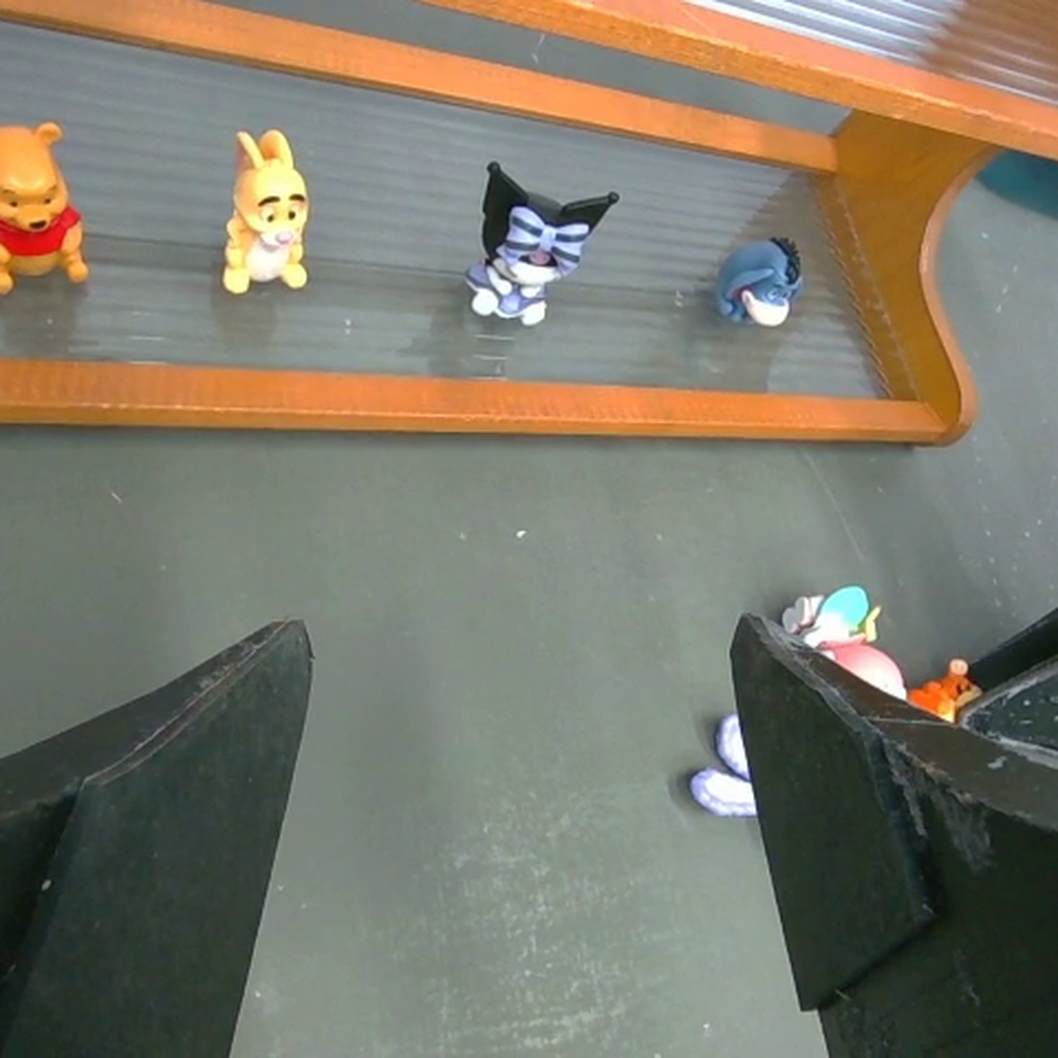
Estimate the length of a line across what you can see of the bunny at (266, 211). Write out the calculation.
Physical span ≈ 5.0 cm
Endpoints: (264, 279), (269, 130)
Apparent span = √((269 − 264)² + (279 − 130)²) = 149 px
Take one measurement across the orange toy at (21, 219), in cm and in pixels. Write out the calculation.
Physical span ≈ 4.6 cm
Endpoints: (6, 126), (31, 274)
Apparent span = √((31 − 6)² + (274 − 126)²) = 150 px
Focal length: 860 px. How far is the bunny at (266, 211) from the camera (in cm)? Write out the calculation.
Depth = focal length × physical span ÷ apparent span = 860 × 5.0 ÷ 149 = 28.9 cm
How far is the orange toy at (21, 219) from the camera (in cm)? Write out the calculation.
Depth = focal length × physical span ÷ apparent span = 860 × 4.6 ÷ 150 = 26.4 cm
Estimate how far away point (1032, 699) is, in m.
0.342
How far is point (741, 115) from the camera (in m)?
0.498
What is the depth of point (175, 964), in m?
0.093
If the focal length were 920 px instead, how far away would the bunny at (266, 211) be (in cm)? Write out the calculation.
Depth = focal length × physical span ÷ apparent span = 920 × 5.0 ÷ 149 = 30.9 cm
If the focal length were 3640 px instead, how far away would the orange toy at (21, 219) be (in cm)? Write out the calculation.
Depth = focal length × physical span ÷ apparent span = 3640 × 4.6 ÷ 150 = 111.6 cm
